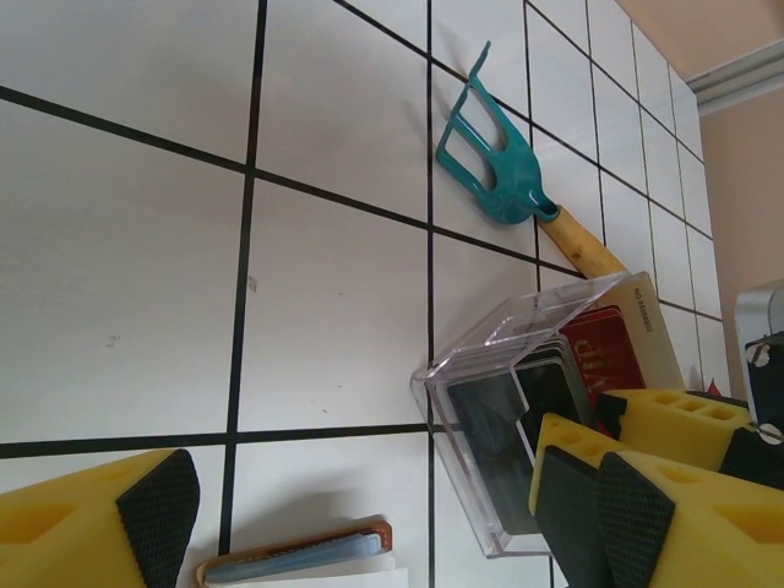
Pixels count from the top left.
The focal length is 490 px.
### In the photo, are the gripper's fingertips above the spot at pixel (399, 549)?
Yes.

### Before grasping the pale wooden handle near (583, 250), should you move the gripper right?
yes

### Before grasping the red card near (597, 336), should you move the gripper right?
yes

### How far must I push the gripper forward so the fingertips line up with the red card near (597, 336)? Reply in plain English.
Measured along the approach axis, the fingertips are short of the red card near (597, 336) by 129 millimetres.

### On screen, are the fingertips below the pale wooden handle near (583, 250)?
Yes.

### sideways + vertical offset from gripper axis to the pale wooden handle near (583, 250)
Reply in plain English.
To center the pale wooden handle near (583, 250) on the tool axis, the gripper moves 127 millimetres to the right and 44 millimetres down.

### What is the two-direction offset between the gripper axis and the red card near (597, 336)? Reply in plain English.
The sideways and vertical offset from the gripper's axis to the red card near (597, 336) is 96 millimetres to the right and 47 millimetres down.

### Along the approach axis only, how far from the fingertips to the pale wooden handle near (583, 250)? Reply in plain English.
The gripper's remaining advance to be level with the pale wooden handle near (583, 250) is 235 millimetres.

